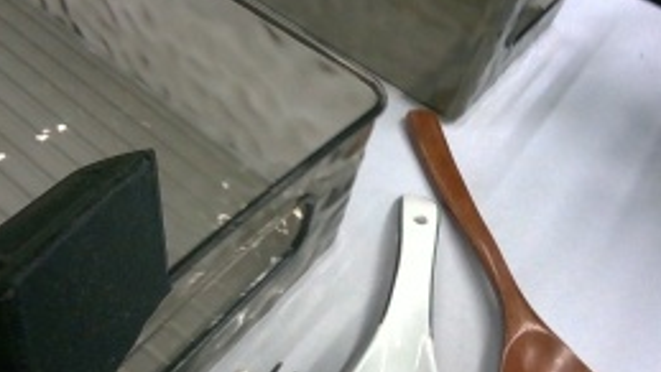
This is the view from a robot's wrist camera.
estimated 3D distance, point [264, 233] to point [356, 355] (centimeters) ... 7
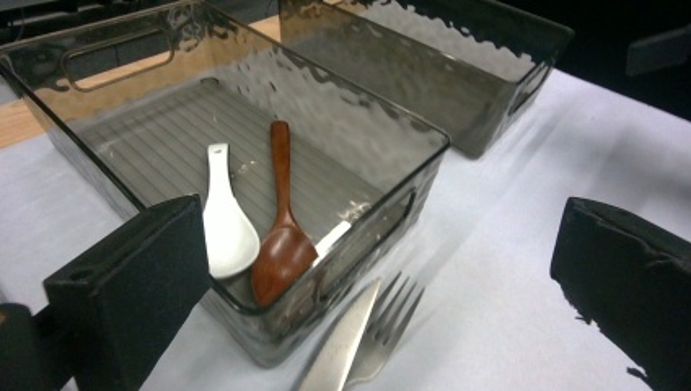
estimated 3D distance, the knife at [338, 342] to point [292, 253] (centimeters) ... 6
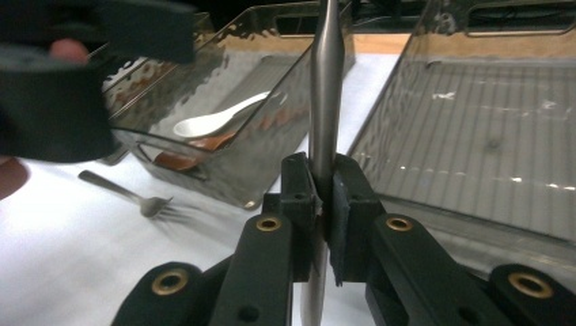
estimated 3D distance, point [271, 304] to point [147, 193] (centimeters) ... 30
